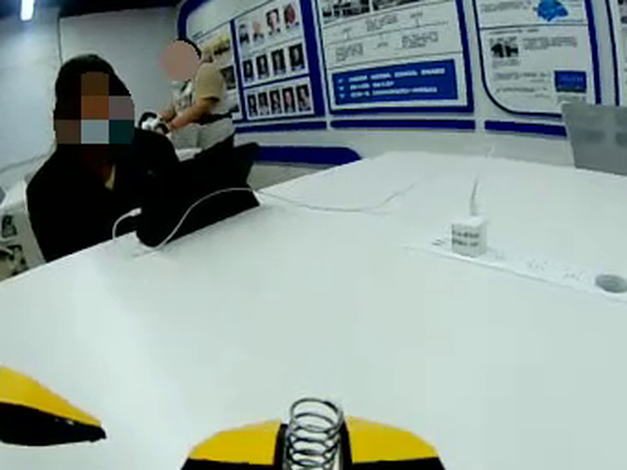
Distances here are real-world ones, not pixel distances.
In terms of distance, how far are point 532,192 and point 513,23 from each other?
1.623m

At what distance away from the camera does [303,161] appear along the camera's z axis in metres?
3.372

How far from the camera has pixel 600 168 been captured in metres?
1.006

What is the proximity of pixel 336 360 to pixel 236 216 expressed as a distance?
0.444m

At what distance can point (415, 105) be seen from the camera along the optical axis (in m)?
2.338

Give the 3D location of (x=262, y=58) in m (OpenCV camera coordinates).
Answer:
(-0.463, -1.614, 3.254)

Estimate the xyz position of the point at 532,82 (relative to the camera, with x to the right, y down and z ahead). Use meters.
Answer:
(1.163, -0.819, 1.714)

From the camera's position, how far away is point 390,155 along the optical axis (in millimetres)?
1085

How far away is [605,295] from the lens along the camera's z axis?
0.942 ft

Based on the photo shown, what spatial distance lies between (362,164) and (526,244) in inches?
24.33

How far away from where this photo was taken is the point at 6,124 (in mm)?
3131

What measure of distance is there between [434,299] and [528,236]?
19.8 centimetres

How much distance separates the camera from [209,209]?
0.648m

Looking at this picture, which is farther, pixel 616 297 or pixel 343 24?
pixel 343 24

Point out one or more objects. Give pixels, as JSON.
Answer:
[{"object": "spring", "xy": [310, 452]}]

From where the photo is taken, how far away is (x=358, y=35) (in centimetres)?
243.6

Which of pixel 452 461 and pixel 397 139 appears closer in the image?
pixel 452 461

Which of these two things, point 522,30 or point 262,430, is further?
point 522,30
